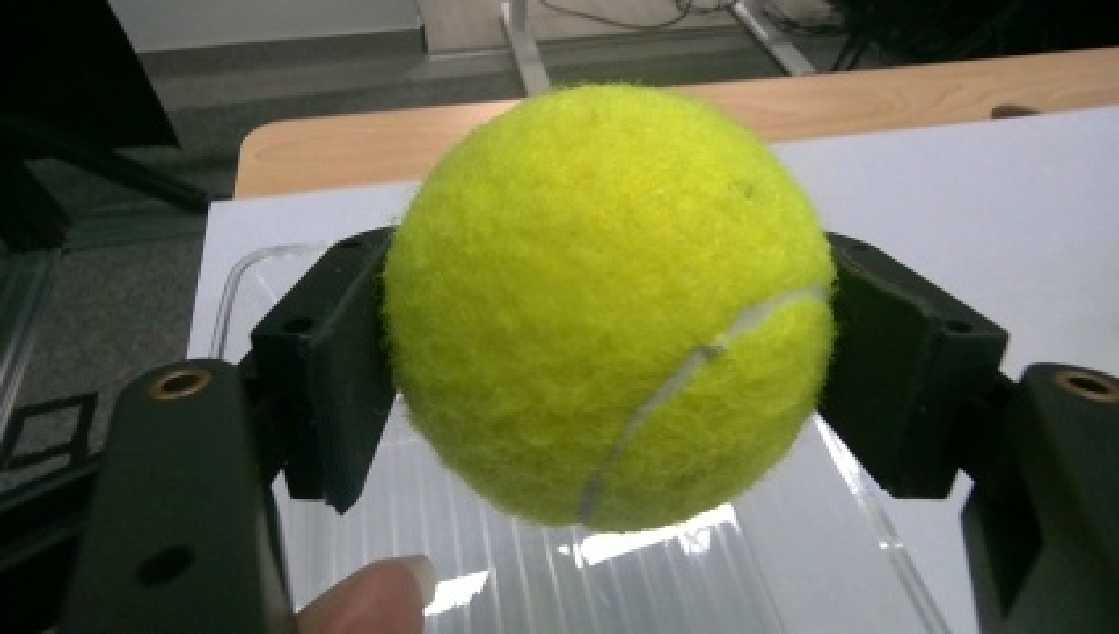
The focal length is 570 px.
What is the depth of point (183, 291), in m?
1.10
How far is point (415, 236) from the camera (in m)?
0.07
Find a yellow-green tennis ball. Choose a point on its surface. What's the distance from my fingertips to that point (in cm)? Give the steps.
Where the fingertips would meet: at (584, 292), depth ≈ 10.8 cm
Yellow-green tennis ball: at (610, 270), depth ≈ 5.5 cm
Forward = object depth - fingertip depth = 5.5 - 10.8 = -5.3 cm
Right of the fingertips ≈ 0.0 cm
Down from the fingertips ≈ 0.0 cm
Straight-line distance = √(forward² + right² + down²) = √((-5.3)² + 0.0² + 0.0²) = 5.3 cm
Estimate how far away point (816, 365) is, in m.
0.07
